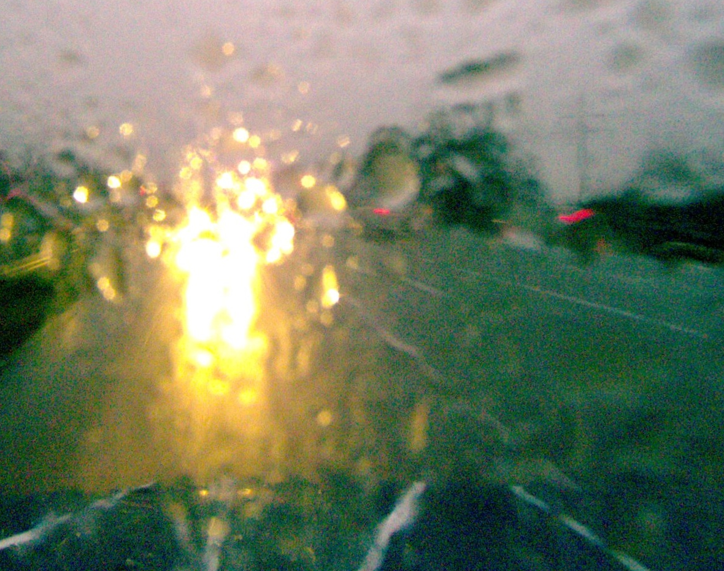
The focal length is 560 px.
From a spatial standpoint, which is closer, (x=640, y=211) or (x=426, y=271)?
(x=426, y=271)

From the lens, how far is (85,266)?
1223 cm

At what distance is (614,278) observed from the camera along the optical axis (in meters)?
12.4

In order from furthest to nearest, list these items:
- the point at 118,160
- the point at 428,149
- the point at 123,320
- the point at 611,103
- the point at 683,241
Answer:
the point at 428,149 > the point at 118,160 > the point at 683,241 > the point at 123,320 > the point at 611,103

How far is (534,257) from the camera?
16303 mm

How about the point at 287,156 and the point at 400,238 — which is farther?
the point at 287,156

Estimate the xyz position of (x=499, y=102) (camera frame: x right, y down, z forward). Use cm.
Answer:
(1465, -2089, 6609)

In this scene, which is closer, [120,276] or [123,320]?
[123,320]

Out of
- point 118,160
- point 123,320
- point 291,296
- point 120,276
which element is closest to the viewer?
point 123,320

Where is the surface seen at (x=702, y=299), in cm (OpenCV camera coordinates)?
(498, 10, 1018)

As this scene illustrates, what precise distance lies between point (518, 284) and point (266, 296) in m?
4.80

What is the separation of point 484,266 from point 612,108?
11.8 m

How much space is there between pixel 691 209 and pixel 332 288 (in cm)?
3100

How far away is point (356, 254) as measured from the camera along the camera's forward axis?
17077 millimetres

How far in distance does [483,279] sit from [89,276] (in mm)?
8054

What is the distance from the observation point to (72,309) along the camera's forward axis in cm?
813

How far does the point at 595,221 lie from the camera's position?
1084 inches

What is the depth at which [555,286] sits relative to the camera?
11155mm

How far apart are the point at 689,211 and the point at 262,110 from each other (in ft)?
81.3

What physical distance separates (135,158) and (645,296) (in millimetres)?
32693

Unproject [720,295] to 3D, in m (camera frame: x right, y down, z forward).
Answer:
(5.47, 0.04, 10.67)

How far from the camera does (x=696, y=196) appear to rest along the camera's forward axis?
120 feet

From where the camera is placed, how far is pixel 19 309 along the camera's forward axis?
7.71 metres
